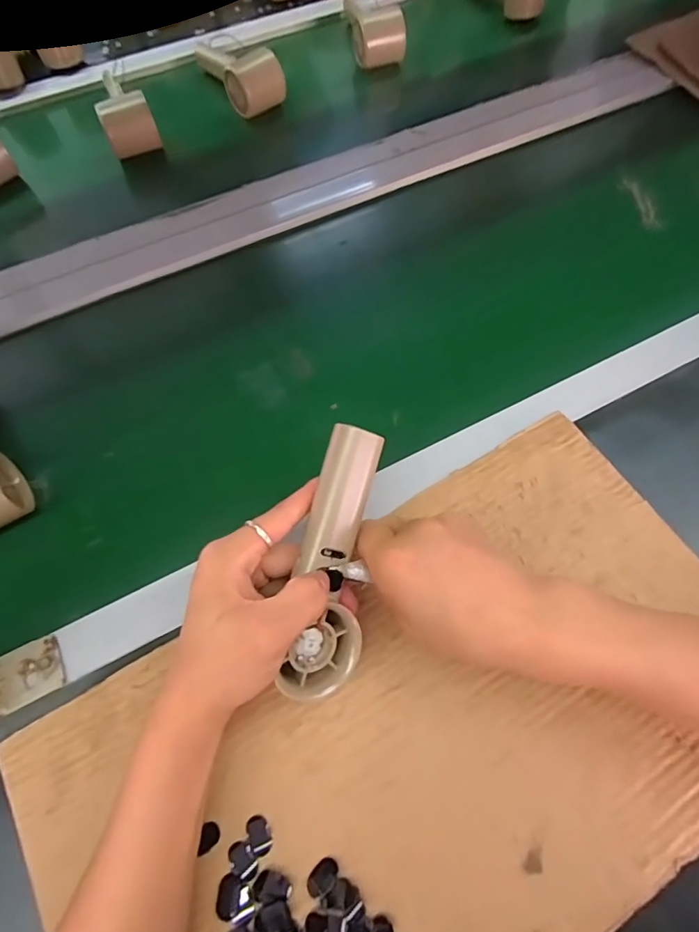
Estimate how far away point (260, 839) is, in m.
0.29
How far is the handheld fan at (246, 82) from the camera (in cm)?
62.0
